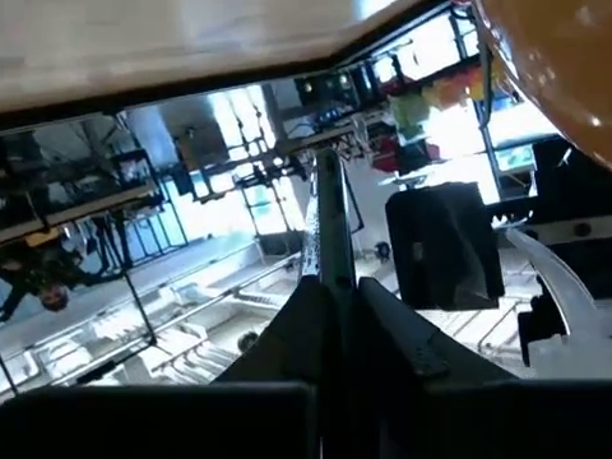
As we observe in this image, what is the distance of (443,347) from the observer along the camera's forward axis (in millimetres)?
69

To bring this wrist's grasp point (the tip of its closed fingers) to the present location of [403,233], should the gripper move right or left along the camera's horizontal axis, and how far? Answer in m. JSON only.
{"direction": "right", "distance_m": 0.037}

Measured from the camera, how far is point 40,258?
7.820ft

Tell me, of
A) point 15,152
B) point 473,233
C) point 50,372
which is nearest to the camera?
point 473,233

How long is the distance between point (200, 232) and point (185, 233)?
0.140 meters

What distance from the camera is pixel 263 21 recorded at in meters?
0.462

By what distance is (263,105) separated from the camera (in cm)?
360.7

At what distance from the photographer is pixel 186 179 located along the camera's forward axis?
3752 millimetres

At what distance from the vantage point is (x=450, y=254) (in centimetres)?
19.5

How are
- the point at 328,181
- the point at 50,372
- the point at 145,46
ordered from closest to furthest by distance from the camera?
the point at 328,181 → the point at 145,46 → the point at 50,372

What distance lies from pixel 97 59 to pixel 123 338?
12.093 ft

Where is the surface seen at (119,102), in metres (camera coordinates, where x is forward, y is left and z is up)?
(0.539, 0.244, 0.166)

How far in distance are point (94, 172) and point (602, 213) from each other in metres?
2.756

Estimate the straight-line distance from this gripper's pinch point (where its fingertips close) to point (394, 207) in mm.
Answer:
107

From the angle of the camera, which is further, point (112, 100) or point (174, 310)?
point (174, 310)

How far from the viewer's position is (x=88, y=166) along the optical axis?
2499mm

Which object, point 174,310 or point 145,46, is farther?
point 174,310

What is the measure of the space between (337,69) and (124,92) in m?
0.396

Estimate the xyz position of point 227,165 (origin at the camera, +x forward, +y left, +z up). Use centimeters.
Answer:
(376.1, 71.0, 58.4)

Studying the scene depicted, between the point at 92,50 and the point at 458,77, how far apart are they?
220.0cm

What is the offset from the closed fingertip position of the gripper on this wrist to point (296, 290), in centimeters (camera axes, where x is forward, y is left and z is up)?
(-1.4, 1.3, 0.4)

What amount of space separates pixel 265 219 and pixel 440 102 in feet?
6.942

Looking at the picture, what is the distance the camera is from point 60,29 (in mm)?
324

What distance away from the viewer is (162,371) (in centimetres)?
375.1

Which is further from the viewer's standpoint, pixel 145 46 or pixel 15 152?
pixel 15 152

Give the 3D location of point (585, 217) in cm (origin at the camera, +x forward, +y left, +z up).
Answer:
(18.7, -12.8, 0.6)

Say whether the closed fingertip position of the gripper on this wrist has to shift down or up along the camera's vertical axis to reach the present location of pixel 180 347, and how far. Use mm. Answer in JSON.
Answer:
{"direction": "down", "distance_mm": 1068}
